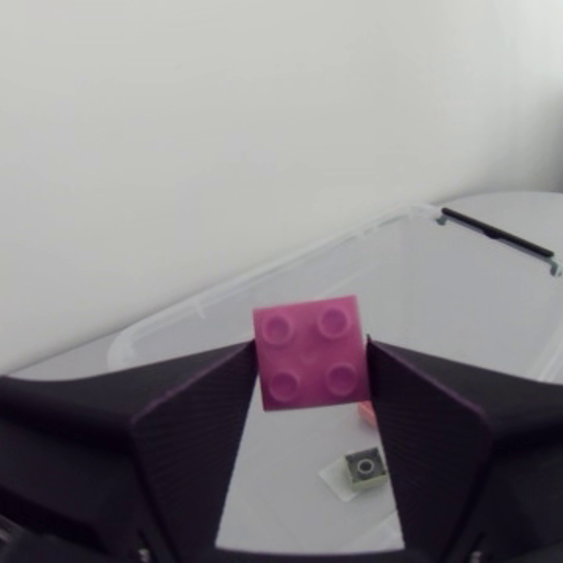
How much jaw opening does the red brick require?
Answer: approximately 31 mm
